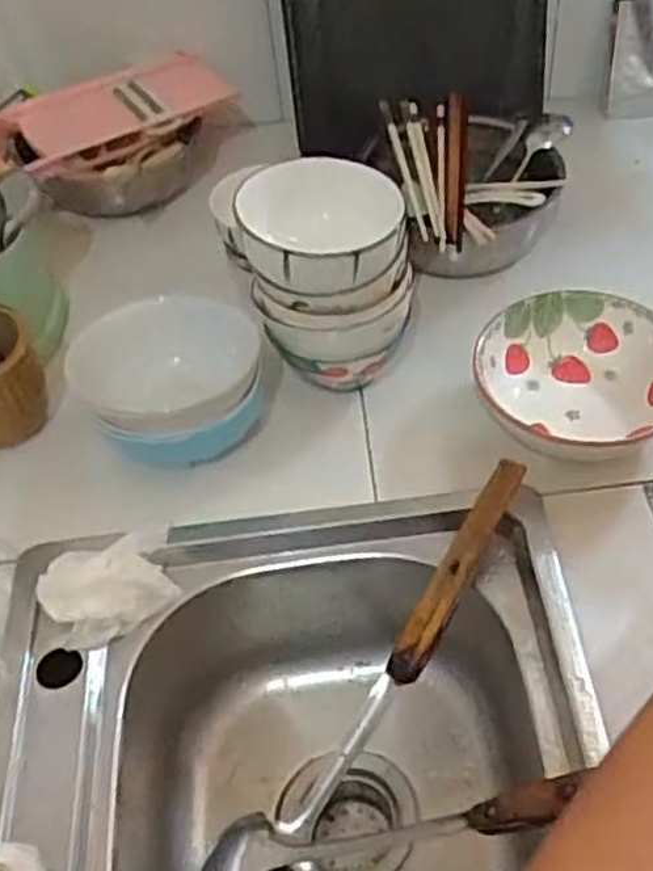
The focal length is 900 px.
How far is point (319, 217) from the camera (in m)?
0.66
